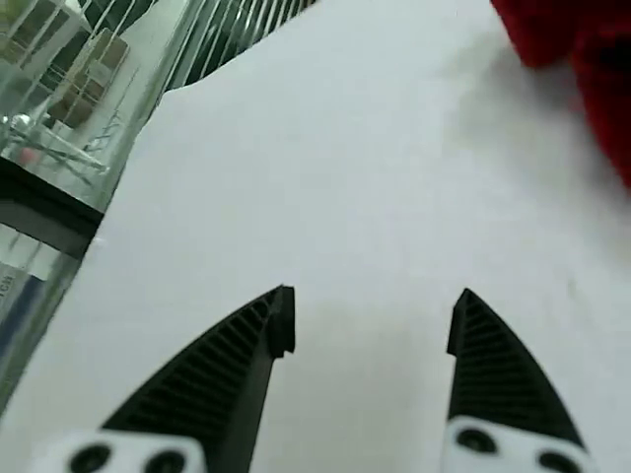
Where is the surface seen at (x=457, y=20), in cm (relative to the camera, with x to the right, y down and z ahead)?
(9.3, -14.1, 29.3)

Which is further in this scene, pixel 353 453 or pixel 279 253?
pixel 279 253

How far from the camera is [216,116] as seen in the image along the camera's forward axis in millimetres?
462

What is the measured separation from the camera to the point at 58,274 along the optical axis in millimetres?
494

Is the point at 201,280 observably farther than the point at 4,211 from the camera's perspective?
No

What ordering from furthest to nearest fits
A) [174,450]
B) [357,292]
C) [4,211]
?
[4,211] > [357,292] > [174,450]

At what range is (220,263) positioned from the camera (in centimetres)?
32.5

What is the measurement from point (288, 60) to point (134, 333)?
0.919ft

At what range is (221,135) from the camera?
43.3 centimetres

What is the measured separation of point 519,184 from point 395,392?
0.11 metres

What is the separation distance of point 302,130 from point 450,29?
0.12 m

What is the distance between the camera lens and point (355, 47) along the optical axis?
35.9cm

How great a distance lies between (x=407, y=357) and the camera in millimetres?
200

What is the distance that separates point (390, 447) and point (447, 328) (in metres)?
0.06

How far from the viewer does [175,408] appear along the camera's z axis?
8.6 cm

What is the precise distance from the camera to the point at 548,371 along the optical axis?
6.48 inches

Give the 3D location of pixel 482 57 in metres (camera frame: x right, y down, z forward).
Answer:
(0.098, -0.105, 0.262)

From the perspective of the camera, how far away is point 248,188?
1.159 ft

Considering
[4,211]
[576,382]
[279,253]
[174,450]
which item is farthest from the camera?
[4,211]

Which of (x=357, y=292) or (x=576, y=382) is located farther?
(x=357, y=292)

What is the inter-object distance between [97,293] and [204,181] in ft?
0.50

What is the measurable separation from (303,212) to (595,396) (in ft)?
0.63

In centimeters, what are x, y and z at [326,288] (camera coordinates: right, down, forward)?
(0.6, 2.9, 25.1)
